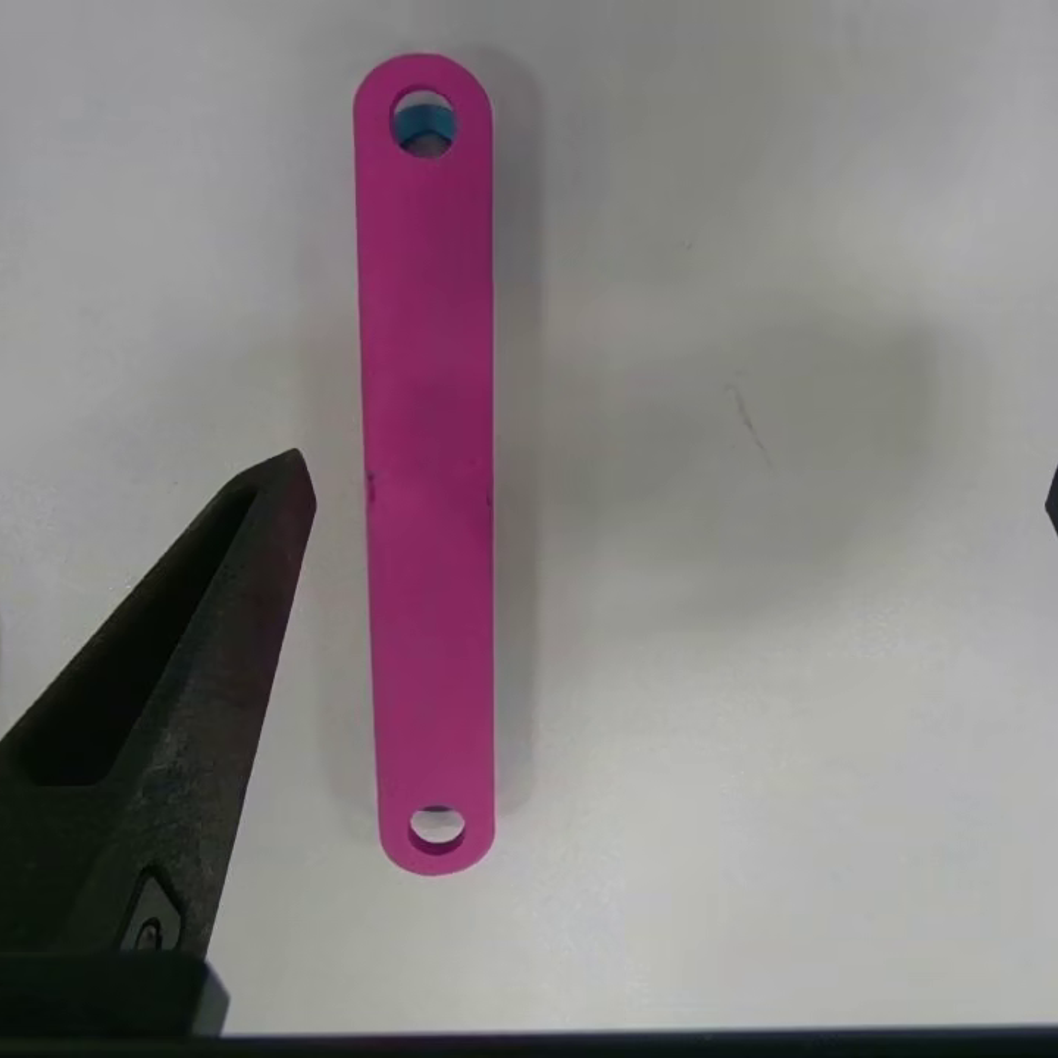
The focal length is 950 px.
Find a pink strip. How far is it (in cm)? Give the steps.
Position in the image: (425, 196)
Opposite edges: (365, 464), (492, 464)
Apparent size = 492 − 365 = 127 px
True size ≈ 1.9 cm
Distance from the camera = focal length × true size / apparent size = 950 × 1.9 / 127 = 14.2 cm
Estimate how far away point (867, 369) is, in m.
0.16
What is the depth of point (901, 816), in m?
0.18
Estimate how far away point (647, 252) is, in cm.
15.3
